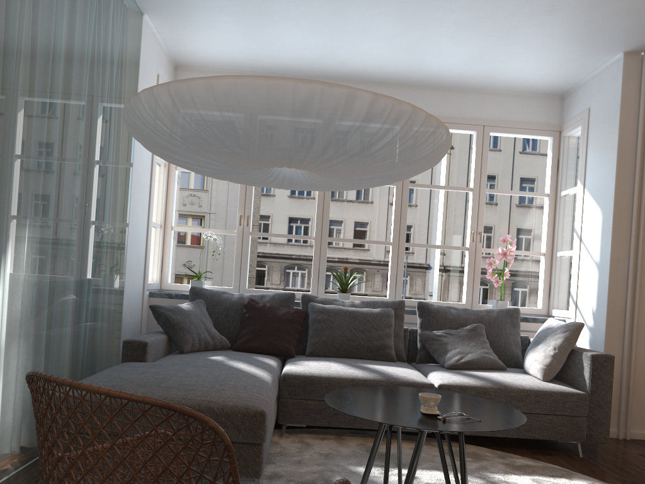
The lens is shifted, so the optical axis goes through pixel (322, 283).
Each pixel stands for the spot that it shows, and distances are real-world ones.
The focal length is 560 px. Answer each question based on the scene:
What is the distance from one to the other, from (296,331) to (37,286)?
1885 mm

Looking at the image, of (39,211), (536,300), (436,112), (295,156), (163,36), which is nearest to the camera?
(295,156)

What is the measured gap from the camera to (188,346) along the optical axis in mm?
3748

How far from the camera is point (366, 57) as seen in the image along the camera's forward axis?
4433 mm

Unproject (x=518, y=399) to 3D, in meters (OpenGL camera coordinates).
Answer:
(1.20, -0.71, -3.42)

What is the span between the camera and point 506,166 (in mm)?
52621

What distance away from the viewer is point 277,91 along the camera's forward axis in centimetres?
187

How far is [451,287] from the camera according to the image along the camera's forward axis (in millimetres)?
53876

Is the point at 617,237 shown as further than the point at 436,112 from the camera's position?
No

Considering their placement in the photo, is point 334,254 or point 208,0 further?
point 334,254

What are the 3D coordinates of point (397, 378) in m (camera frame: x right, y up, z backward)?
(0.47, -0.59, -3.46)

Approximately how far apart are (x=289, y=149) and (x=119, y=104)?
2007 mm

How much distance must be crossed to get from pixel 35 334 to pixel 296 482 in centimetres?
144

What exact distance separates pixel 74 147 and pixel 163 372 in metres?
1.29

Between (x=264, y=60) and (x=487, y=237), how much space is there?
167ft

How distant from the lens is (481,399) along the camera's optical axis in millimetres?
2630

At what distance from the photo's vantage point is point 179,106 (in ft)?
6.55

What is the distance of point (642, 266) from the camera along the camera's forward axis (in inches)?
159

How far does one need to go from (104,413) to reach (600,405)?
2.87 meters

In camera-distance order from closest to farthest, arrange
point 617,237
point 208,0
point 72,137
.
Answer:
1. point 72,137
2. point 208,0
3. point 617,237

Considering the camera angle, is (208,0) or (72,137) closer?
(72,137)

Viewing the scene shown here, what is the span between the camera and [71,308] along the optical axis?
3067 mm

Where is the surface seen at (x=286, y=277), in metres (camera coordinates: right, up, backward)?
(-3.91, 0.69, -61.12)
